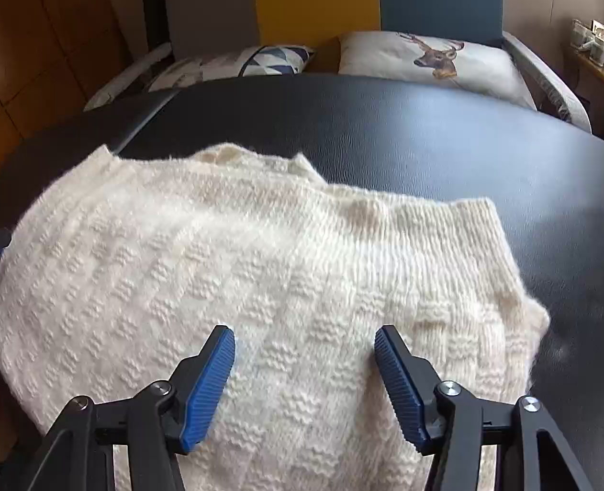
How far do you reckon the triangle pillow at (271,58) is from the spot at pixel (88,362)? It may not be in the frame, in which case answer not visible.
30.6 in
Check whether the distance from the camera to the spot at pixel (240,280) is below 3 in. (Y/N)
N
Any deer pillow in view? (Y/N)
Y
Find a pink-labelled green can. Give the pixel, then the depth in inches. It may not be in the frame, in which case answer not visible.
not visible
From this vantage point, how far off is the spot at pixel (254,422)?
3.9 in
Does the fluffy cream sweater at (262,299) lie beyond 10 in of the camera? (Y/N)
It may not be in the frame, in which case answer not visible.
N
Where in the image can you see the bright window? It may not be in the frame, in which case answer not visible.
not visible
